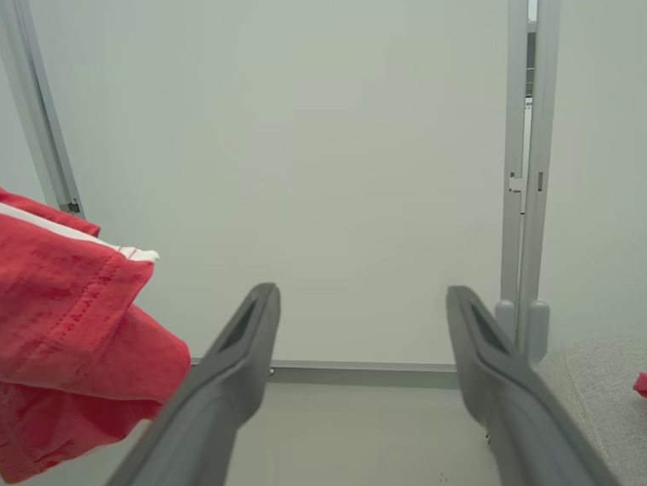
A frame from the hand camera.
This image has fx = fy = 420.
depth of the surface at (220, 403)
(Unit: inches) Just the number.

3.0

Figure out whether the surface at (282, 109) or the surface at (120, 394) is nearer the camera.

surface at (120, 394)

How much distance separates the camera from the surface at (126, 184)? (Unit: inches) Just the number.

37.8

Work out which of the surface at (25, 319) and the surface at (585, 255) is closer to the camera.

surface at (25, 319)

